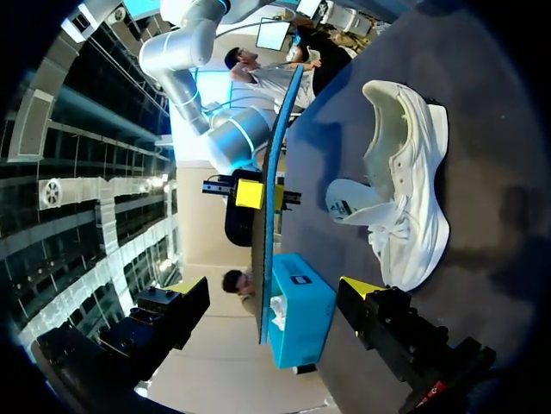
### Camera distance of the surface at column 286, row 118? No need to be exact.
approx. 5 inches

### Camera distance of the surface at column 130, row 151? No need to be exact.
approx. 154 inches

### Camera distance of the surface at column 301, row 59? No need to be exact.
approx. 56 inches

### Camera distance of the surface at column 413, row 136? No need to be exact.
approx. 5 inches

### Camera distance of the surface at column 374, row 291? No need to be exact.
approx. 3 inches

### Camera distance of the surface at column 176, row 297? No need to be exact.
approx. 3 inches

